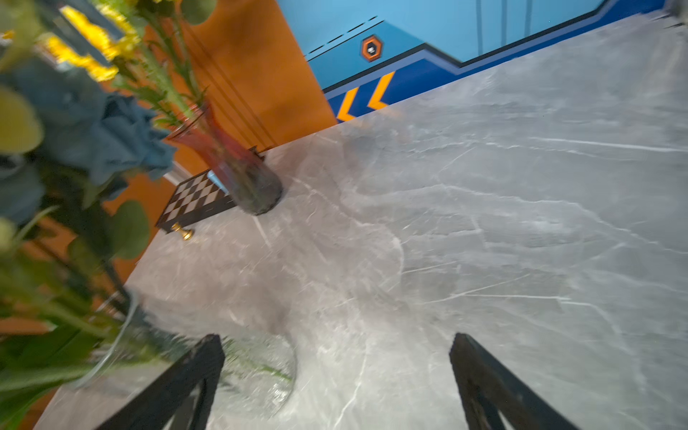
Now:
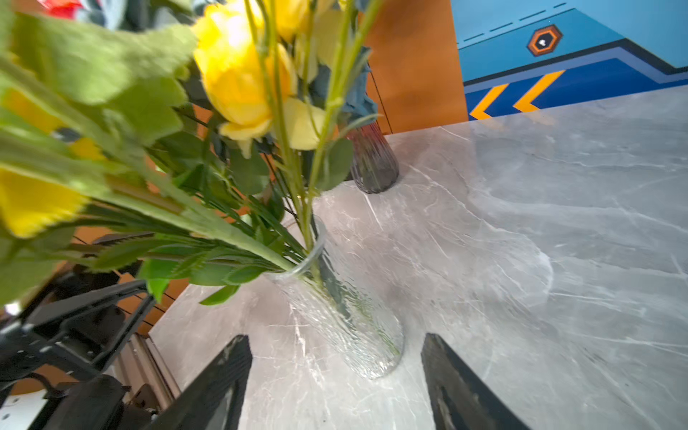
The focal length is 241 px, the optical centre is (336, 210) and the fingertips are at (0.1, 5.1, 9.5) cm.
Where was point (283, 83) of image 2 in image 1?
out of view
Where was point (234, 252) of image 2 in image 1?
out of view
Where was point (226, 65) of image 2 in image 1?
out of view
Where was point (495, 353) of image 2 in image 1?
[368, 344]
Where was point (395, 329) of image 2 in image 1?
[286, 355]
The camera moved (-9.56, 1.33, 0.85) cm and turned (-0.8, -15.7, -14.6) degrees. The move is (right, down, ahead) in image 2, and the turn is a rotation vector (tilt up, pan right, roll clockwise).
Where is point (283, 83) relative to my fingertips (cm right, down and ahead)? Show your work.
In image 1: out of view, so can't triangulate
Depth: about 10.4 cm
Right of the camera: about -2.3 cm
Down from the camera: about -5.1 cm
From the fingertips = (right, down, depth) - fingertips = (-2.3, -5.1, 10.4) - (0.1, 5.1, 9.5) = (-2.4, -10.2, 0.9) cm
If I closed now, would that point be between the fingertips? no
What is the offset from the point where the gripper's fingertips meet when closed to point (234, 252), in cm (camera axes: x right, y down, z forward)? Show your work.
In image 1: out of view, so can't triangulate
Depth: about 15.3 cm
Right of the camera: about -6.5 cm
Down from the camera: about 2.5 cm
From the fingertips = (right, down, depth) - fingertips = (-6.5, 2.5, 15.3) - (0.1, 5.1, 9.5) = (-6.6, -2.6, 5.8) cm
If I closed now, would that point be between the fingertips? no
